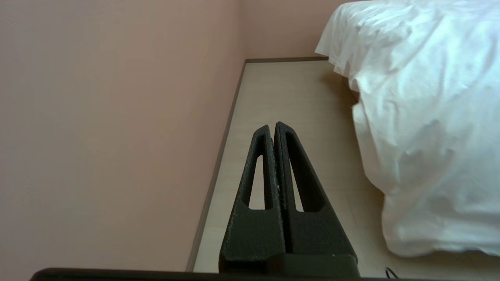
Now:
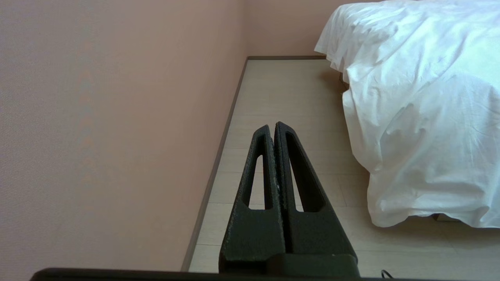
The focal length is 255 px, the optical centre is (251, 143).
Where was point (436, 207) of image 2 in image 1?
[468, 240]
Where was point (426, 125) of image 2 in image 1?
[455, 146]
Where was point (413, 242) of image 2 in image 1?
[435, 271]
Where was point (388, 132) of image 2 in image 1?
[408, 152]
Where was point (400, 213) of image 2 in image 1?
[423, 244]
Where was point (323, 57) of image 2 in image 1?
[325, 58]
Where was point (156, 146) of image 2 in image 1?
[136, 180]
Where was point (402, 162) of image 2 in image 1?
[424, 187]
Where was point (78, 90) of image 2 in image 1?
[4, 138]
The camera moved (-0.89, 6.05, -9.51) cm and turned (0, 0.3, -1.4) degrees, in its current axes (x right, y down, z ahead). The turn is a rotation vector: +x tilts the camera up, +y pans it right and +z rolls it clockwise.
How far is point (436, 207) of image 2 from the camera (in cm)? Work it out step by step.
Match in image 1: (468, 240)
Lens distortion: small
Corrected for the turn = (468, 240) rotated by (0, -0.3, 1.4) degrees = (463, 245)
Parallax in y = 245 - 207 = 38 px
Pixels from centre = 245 - 143 = 102 px
Depth = (focal length × move down - pixels from centre × move ahead) / parallax = (255 × 6.05 - 102 × (-9.51)) / 38 = (1542.75 - (-970.02)) / 38 = 2512.77 / 38 = 66.1 cm
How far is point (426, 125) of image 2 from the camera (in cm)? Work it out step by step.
Match in image 1: (455, 146)
Lens distortion: small
Corrected for the turn = (455, 146) rotated by (0, -0.3, 1.4) degrees = (453, 151)
Parallax in x = 453 - 426 = 27 px
Pixels from centre = 453 - 251 = 202 px
Depth = (focal length × move right - pixels from centre × move ahead) / parallax = (255 × (-0.89) - 202 × (-9.51)) / 27 = (-226.95 - (-1921.02)) / 27 = 1694.07 / 27 = 62.7 cm
